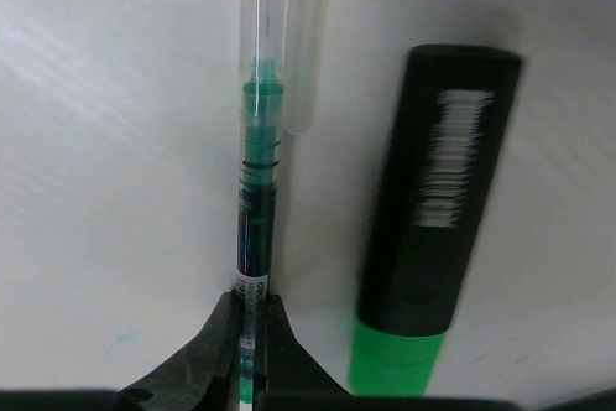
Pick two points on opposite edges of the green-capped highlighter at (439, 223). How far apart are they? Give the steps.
True span: about 2.5 cm
Edges: (376, 208), (476, 233)
Span in the image = sqrt((476 - 376)^2 + (233 - 208)^2) = 103 px
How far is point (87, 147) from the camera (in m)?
0.122
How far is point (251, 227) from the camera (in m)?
0.124
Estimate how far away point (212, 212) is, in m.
0.132
